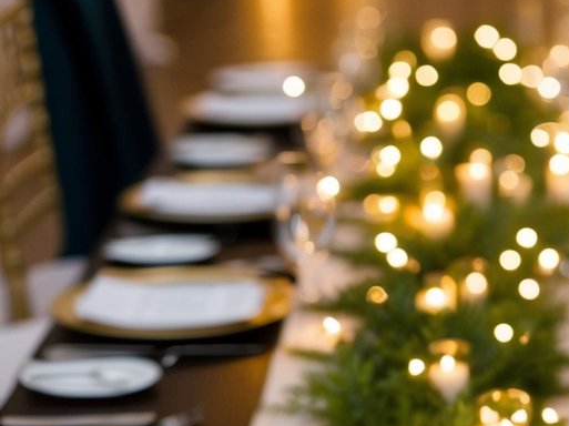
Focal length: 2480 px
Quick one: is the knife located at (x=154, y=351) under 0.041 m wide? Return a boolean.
True
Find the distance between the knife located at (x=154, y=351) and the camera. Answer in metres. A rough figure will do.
2.9
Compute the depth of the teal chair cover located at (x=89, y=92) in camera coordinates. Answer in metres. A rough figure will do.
3.8
